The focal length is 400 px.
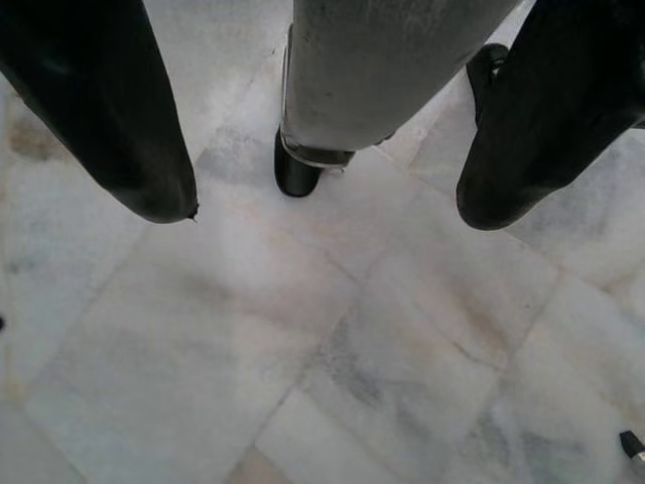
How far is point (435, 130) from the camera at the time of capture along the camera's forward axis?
24.80 inches

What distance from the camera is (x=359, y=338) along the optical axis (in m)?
0.626

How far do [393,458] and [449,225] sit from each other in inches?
14.96

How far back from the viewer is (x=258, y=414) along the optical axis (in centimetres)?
61.4

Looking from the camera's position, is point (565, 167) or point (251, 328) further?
point (251, 328)

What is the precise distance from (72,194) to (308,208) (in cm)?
35.6

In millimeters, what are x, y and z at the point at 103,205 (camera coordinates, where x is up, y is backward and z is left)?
(61, -601, 331)

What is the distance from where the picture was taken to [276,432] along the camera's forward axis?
24.23 inches

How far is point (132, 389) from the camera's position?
0.601 meters

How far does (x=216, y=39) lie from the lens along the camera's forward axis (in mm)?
605

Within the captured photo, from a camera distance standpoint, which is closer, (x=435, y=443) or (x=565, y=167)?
(x=565, y=167)

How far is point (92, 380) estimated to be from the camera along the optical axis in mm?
598

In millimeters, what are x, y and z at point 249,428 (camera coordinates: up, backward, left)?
(-279, -612, 113)

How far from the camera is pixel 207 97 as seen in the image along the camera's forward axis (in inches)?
23.81

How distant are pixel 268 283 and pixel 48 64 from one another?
542mm

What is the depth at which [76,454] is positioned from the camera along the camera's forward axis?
595 millimetres

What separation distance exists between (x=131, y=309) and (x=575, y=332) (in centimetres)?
70.8

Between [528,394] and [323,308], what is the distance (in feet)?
1.206

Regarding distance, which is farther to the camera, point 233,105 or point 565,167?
point 233,105

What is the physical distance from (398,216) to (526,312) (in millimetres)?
262

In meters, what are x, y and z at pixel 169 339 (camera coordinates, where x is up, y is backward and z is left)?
(-0.141, -0.605, 0.232)
